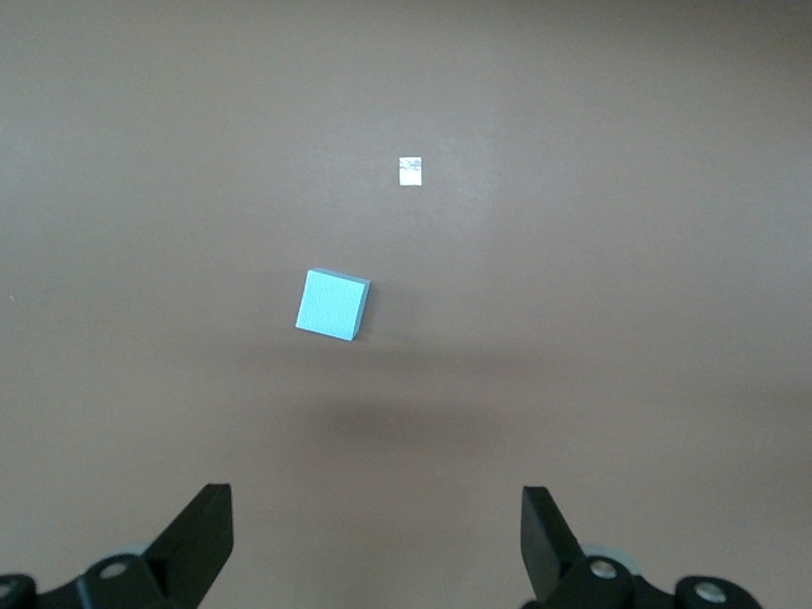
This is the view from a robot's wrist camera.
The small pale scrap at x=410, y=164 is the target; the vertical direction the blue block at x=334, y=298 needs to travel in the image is up.
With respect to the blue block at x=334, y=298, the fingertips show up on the right side of the frame.
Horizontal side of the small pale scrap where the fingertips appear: left
